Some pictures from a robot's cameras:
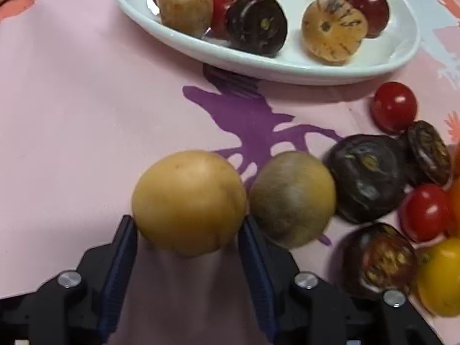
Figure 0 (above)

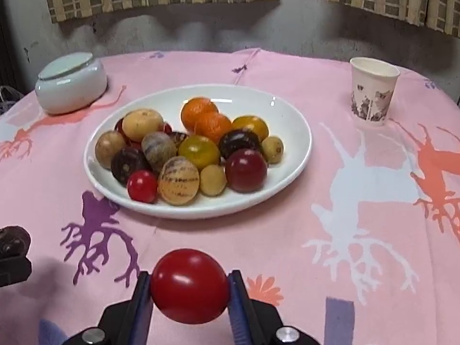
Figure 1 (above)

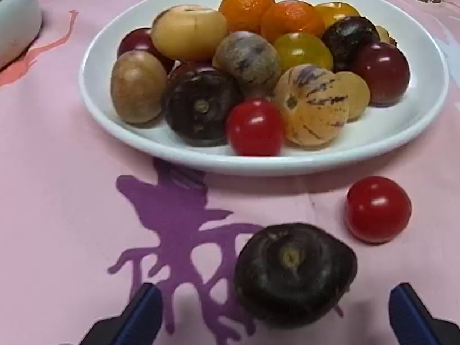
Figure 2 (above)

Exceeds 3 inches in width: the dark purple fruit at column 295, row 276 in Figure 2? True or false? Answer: False.
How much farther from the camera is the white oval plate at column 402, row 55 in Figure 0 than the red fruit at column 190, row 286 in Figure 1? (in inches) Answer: 1.9 inches.
